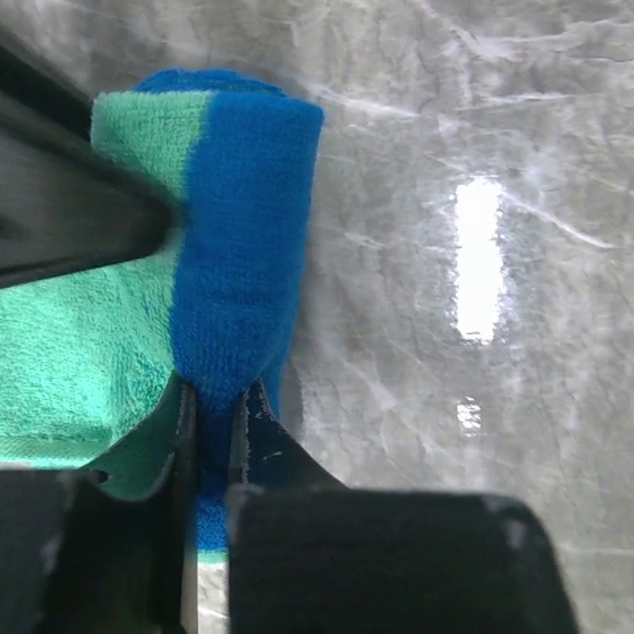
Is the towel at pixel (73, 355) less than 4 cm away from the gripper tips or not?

no

